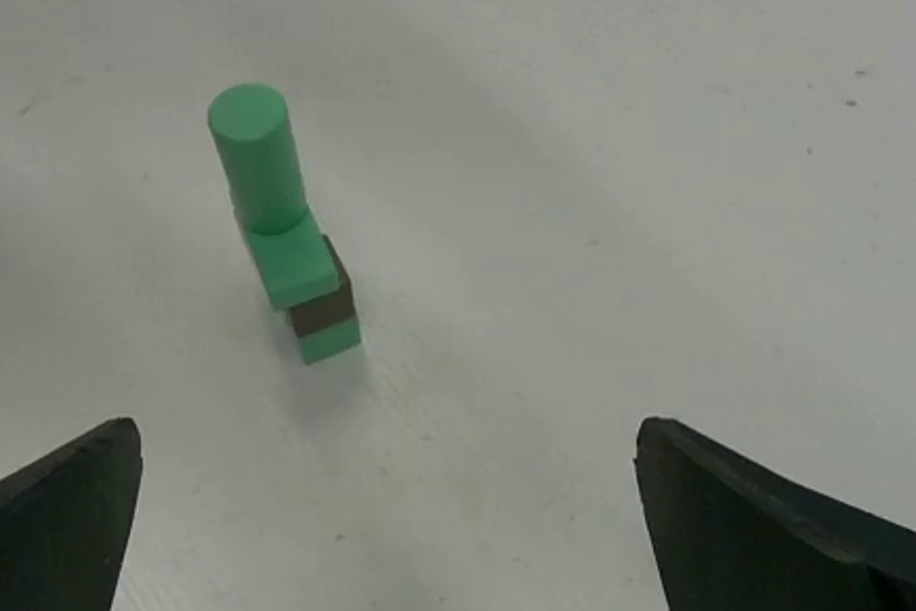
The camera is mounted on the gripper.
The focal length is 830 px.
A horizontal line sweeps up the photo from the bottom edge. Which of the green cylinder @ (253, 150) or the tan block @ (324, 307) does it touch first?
The tan block
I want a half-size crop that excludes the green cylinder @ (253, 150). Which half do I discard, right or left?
Left
